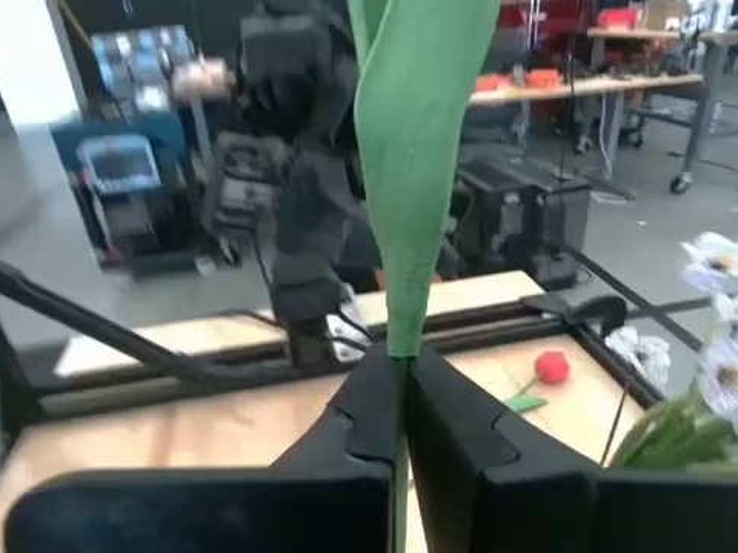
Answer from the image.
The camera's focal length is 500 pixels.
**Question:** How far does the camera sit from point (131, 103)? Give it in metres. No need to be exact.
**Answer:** Its depth is about 2.34 metres.

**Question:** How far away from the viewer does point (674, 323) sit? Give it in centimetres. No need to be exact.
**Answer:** About 216 centimetres from the camera.

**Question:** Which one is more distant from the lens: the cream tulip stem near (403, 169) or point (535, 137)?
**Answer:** The farther one is point (535, 137).

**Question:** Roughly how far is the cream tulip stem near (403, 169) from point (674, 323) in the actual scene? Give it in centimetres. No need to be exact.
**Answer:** It comes to 246 centimetres.

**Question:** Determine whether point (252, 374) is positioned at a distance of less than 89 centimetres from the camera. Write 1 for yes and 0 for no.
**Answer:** 1

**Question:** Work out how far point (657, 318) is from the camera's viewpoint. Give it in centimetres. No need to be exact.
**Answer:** That's 220 centimetres.

